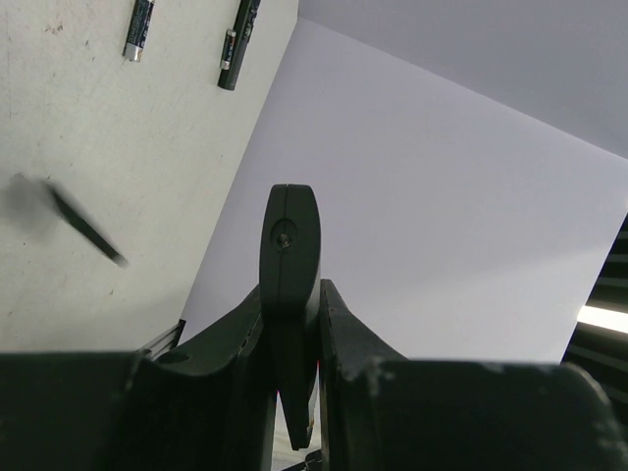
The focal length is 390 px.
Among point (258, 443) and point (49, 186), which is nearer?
point (258, 443)

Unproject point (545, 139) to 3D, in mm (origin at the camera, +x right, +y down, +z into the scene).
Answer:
(558, -240, 915)

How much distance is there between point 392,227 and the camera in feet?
2.858

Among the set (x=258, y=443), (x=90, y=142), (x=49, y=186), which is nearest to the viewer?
(x=258, y=443)

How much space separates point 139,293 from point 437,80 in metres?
0.793

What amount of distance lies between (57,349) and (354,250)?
628mm

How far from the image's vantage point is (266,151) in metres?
0.853

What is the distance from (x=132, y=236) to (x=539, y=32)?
2.307 ft

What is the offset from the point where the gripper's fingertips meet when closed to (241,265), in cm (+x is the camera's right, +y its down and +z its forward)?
(-14.7, 3.8, 68.6)

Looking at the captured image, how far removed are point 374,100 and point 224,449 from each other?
906mm

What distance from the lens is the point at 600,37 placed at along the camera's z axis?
60.5 centimetres

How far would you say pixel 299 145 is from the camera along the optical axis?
33.91 inches

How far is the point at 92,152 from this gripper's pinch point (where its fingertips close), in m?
0.197

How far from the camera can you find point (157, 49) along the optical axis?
294 millimetres

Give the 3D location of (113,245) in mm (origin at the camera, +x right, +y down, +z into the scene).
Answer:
(-180, 5, 348)

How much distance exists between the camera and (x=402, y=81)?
0.892 metres

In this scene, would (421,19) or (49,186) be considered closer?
(49,186)

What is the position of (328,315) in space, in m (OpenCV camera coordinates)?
(0.004, 0.020, 0.101)

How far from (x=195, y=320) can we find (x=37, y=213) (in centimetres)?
63.1

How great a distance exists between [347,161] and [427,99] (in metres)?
0.242

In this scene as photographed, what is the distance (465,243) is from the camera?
0.886 meters

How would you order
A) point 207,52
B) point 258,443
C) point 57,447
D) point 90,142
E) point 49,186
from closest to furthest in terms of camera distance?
point 57,447
point 258,443
point 49,186
point 90,142
point 207,52

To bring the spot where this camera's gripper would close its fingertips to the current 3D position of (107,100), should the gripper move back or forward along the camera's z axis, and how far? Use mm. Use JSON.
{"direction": "forward", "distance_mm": 104}

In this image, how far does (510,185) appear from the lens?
2.960 ft

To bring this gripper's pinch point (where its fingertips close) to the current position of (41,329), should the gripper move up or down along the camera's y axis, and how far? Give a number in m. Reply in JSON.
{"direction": "down", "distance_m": 0.049}

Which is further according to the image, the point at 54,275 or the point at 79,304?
the point at 79,304

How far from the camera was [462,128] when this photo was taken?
899mm
